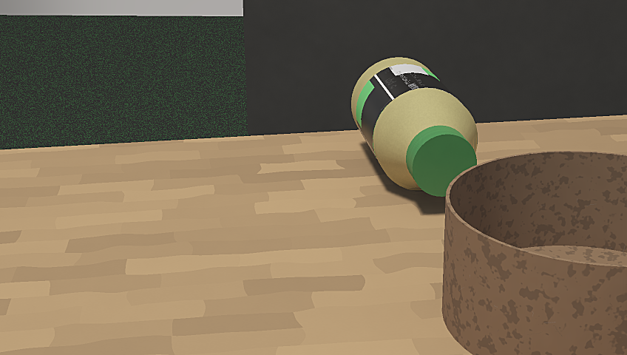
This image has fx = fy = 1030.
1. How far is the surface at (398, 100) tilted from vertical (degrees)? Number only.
57
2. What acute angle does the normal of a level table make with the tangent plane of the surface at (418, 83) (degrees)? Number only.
88
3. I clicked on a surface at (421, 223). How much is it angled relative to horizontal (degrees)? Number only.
0
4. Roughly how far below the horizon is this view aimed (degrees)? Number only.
21
